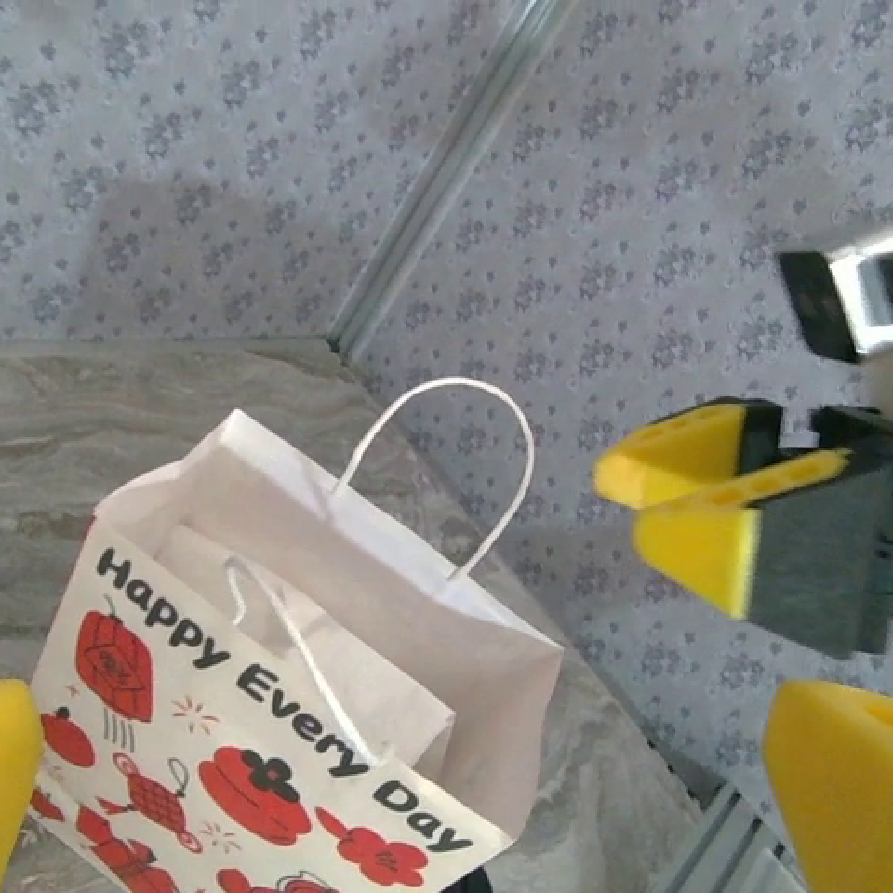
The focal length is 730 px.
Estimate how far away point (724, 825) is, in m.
0.730
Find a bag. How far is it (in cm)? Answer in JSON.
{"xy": [209, 763], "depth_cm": 32.3}
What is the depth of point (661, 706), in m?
0.826
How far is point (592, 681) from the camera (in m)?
0.786
